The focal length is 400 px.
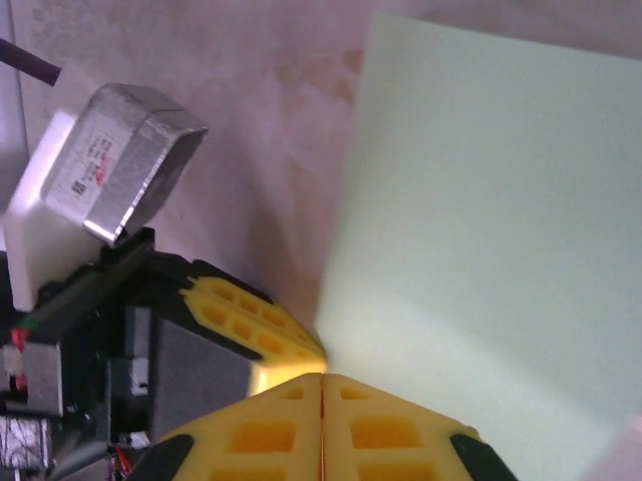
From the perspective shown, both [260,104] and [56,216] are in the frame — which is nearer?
[56,216]

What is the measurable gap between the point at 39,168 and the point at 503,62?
13.1 cm

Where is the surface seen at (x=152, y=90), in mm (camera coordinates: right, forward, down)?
(-55, 127, -50)

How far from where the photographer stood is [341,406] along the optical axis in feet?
0.240

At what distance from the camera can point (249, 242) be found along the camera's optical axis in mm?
188

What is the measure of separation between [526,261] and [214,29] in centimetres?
16.7

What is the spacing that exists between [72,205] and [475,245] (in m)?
0.117

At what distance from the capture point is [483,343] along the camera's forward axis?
11.6cm

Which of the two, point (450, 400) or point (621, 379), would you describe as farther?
point (450, 400)

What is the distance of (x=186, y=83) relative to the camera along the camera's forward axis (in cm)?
20.5

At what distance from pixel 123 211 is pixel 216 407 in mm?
72

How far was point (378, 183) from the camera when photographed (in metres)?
0.132

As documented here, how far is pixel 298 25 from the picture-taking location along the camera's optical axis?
146 millimetres

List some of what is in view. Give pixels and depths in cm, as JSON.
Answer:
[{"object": "paper", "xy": [502, 200], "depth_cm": 10.6}]

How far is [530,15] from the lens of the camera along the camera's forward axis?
0.094 meters

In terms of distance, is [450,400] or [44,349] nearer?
[44,349]

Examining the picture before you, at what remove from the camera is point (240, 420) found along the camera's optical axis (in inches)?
2.72

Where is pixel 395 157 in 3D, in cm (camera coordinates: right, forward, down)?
(2.4, 12.6, -2.8)
